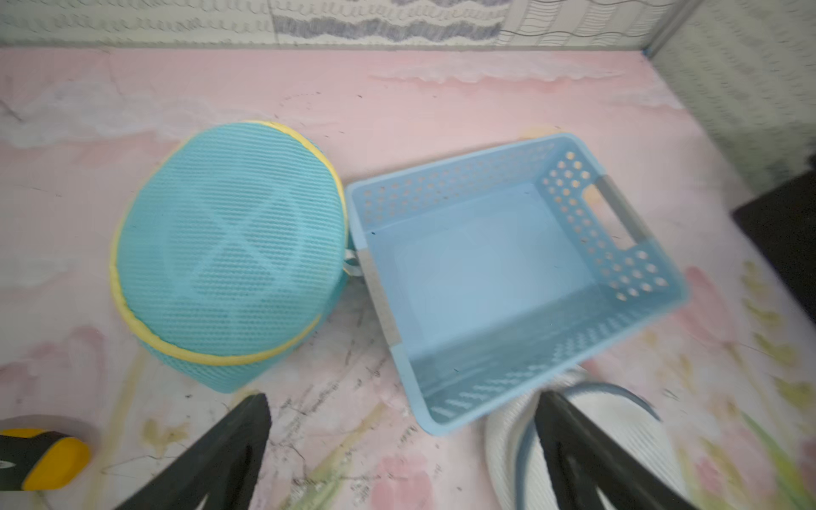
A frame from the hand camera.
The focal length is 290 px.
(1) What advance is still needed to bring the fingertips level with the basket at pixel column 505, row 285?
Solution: around 0.226 metres
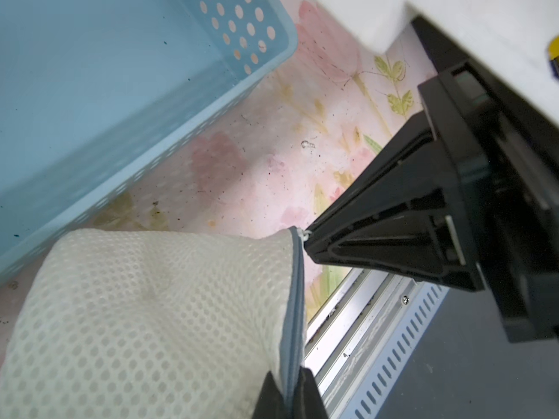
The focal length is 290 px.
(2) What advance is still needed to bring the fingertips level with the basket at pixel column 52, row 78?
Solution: around 0.175 metres
